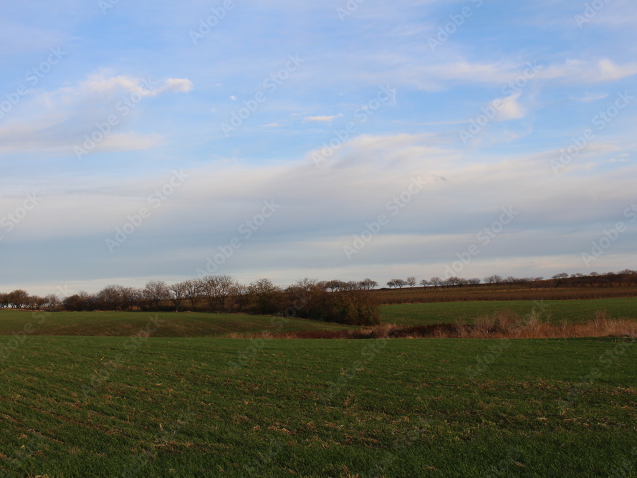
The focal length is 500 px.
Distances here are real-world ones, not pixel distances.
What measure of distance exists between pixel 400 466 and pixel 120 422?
6085 millimetres

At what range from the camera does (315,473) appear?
25.0 feet

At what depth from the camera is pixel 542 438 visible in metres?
9.08

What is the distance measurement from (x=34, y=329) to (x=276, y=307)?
35761mm

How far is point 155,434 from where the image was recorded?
9.66 meters

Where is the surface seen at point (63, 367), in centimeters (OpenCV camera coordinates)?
(-897, 455, 1747)

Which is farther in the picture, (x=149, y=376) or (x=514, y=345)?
(x=514, y=345)

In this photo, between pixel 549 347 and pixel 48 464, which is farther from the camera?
pixel 549 347

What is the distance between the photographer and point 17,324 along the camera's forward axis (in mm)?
54755

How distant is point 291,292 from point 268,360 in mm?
58667

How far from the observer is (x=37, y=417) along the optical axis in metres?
10.9

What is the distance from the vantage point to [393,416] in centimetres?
1107

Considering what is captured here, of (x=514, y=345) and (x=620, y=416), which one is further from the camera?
(x=514, y=345)

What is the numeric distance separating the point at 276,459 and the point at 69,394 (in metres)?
7.66

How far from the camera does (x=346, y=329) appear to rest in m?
57.5

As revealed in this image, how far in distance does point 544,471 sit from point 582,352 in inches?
590

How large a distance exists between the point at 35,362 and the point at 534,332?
26170 mm

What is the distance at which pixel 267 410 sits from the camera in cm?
1151

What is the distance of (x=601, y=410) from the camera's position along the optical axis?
35.7 feet

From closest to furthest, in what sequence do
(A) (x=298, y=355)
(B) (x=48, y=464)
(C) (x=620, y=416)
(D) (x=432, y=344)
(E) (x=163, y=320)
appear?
(B) (x=48, y=464), (C) (x=620, y=416), (A) (x=298, y=355), (D) (x=432, y=344), (E) (x=163, y=320)

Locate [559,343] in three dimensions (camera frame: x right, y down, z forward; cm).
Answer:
(1129, 493, 2403)

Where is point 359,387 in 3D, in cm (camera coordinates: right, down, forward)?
(113, 415, 1411)

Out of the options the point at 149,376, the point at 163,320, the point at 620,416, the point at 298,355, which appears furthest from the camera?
the point at 163,320
